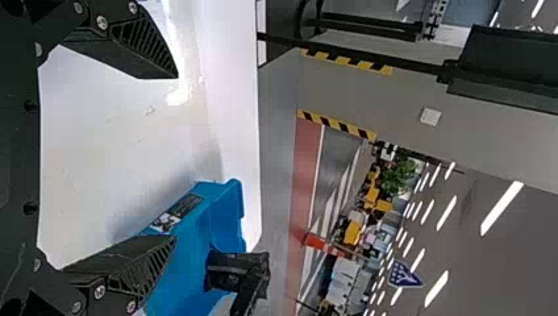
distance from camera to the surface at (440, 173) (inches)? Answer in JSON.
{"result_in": 318.1}

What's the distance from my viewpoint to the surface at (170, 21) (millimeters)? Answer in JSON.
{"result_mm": 371}

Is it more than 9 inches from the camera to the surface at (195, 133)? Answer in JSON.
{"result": true}

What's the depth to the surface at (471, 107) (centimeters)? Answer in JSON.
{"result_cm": 204.5}

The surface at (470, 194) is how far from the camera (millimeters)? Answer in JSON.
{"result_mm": 5504}

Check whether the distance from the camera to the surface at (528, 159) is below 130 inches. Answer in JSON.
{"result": true}

